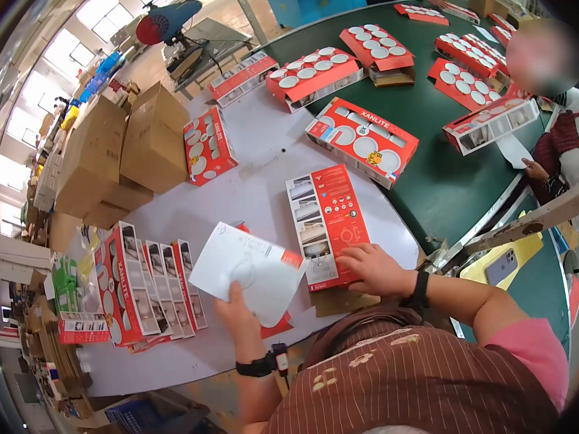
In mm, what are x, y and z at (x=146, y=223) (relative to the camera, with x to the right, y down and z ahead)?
(-661, 24, 877)

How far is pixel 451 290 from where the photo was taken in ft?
0.973

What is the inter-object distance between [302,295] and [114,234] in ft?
1.822

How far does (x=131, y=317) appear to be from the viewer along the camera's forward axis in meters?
0.385

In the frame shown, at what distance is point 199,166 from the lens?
75.4 centimetres

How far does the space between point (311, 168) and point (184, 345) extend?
2.509ft

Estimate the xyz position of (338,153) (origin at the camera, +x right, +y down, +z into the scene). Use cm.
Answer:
(15.0, -19.6, 65.8)

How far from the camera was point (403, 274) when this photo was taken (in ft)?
1.209

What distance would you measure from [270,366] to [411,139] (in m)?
0.697

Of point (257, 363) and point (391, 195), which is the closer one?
point (257, 363)

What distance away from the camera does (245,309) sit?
1.208 ft

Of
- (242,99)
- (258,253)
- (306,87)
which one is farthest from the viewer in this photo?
(242,99)

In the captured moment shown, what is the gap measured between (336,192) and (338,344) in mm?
385

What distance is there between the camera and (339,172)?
604 millimetres

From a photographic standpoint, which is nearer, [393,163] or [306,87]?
[393,163]

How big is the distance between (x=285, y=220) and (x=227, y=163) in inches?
11.95

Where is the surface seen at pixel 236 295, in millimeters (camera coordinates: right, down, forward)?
(-98, 146, 387)

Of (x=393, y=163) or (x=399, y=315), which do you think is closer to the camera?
(x=399, y=315)

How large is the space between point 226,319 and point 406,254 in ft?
1.606

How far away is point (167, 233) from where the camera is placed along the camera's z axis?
0.830 metres

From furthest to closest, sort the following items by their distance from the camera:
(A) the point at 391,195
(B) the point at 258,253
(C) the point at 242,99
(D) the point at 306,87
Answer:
(C) the point at 242,99, (D) the point at 306,87, (A) the point at 391,195, (B) the point at 258,253

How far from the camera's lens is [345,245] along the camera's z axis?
0.548 metres

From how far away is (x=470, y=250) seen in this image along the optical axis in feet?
1.601
